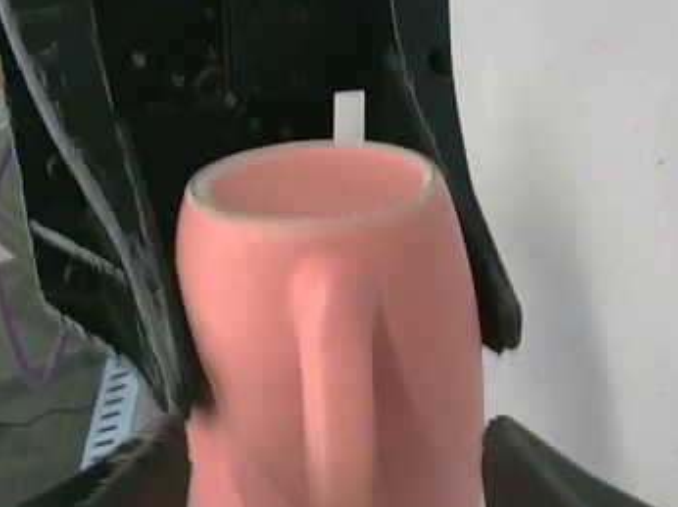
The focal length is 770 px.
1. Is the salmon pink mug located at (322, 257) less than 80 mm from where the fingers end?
yes
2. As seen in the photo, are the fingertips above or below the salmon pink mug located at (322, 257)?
below
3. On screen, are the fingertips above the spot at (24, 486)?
yes
